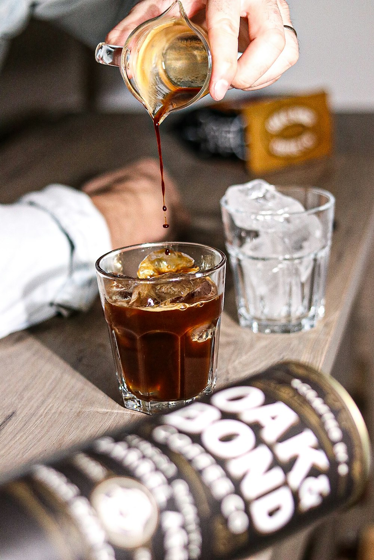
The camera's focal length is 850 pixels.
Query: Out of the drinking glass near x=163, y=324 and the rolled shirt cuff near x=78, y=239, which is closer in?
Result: The drinking glass.
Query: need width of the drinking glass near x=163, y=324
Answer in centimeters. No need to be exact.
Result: About 7 cm.
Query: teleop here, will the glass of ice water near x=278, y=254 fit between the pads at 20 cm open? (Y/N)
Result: Y.
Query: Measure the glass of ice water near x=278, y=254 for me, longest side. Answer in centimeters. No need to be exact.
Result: About 11 cm.
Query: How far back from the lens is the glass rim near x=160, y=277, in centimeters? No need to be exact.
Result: About 51 cm.
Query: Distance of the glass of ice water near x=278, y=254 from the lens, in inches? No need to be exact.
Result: About 25 in.
